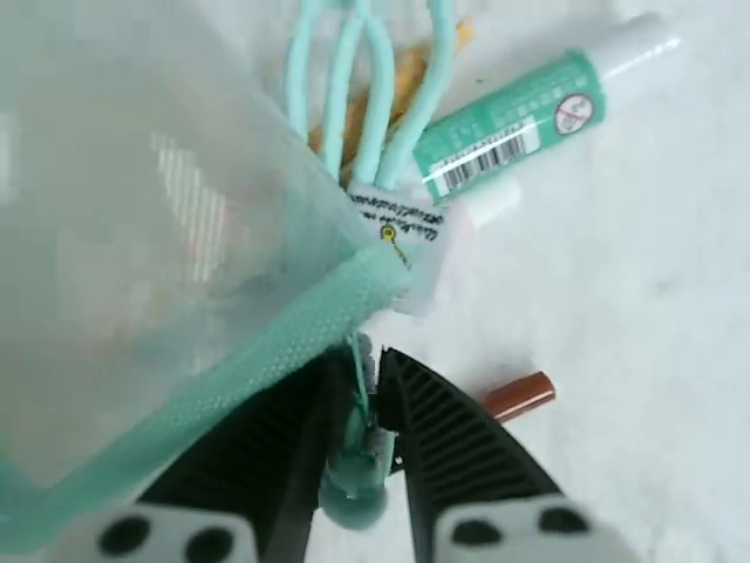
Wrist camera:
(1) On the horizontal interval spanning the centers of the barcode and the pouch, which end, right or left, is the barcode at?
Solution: right
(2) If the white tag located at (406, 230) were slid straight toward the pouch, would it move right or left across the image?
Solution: left
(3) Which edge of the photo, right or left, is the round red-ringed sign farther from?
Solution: left
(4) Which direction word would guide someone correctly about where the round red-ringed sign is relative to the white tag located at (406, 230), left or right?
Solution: right
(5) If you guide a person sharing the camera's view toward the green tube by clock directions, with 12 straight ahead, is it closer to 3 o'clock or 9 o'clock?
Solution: 3 o'clock
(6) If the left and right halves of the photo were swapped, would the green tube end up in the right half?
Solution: no
